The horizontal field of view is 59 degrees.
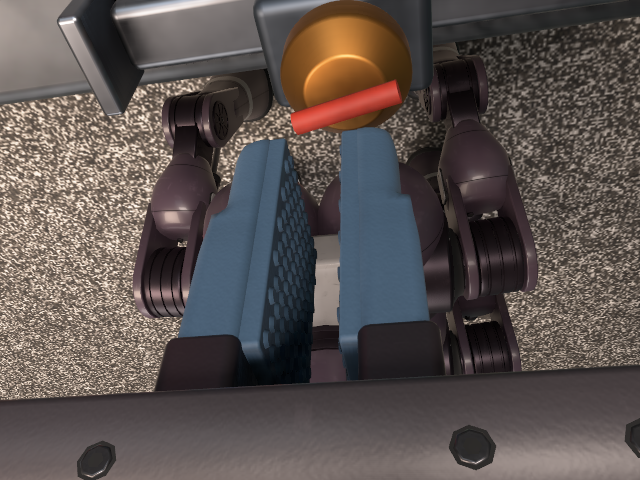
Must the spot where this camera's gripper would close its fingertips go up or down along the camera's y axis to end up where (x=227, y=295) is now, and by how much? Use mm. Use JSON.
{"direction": "down", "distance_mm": 18}

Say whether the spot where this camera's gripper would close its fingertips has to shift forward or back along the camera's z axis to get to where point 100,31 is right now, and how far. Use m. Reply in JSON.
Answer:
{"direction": "forward", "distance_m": 0.052}

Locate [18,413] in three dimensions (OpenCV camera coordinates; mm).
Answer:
(-39, 22, 73)

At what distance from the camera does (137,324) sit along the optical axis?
5.644 feet

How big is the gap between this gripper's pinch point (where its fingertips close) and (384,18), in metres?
0.051

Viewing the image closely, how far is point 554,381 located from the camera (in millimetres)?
63

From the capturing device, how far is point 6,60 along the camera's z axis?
0.221m

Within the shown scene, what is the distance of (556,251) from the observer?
1412 millimetres

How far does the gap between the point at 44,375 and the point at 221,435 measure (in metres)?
2.179

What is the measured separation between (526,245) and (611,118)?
25.20 inches

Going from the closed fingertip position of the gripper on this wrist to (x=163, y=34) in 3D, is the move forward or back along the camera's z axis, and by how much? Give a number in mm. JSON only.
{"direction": "forward", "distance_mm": 60}

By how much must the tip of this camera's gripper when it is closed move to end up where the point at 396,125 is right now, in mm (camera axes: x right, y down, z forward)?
(156, -227, 1029)

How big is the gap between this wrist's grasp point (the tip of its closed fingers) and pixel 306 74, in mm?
36

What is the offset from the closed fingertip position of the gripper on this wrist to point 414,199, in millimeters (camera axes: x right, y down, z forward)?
(103, -36, 494)

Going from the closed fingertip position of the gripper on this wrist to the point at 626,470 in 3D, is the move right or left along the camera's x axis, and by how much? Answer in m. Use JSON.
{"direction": "right", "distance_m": 0.029}

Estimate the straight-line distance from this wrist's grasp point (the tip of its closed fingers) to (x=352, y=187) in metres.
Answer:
0.028

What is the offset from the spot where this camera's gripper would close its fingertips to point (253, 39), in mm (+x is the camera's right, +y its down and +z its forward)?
(-24, -59, 60)

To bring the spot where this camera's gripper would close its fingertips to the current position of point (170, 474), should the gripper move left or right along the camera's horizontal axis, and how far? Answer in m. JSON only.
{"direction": "left", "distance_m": 0.019}

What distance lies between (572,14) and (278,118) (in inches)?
39.01

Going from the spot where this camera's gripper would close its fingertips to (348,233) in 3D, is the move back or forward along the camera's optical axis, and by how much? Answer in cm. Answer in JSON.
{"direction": "back", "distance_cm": 3.6}
